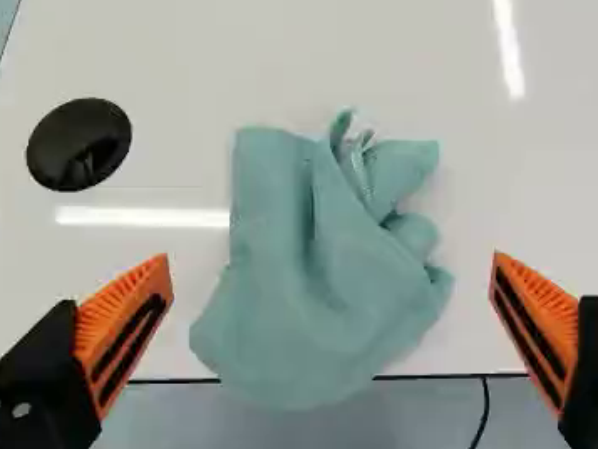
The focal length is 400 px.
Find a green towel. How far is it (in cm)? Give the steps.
Position in the image: (327, 268)
Endpoints: (297, 408), (361, 133)
Size in the image = √((361 − 297)² + (408 − 133)²) = 282 px
Real size ≈ 19.1 cm
Distance = focal length × real size ÷ size in the image = 400 × 19.1 ÷ 282 = 27.1 cm
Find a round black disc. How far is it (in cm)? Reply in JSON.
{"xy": [77, 144], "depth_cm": 34.0}
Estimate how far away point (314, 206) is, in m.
0.29
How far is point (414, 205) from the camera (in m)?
0.32
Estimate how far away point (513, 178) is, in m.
0.32
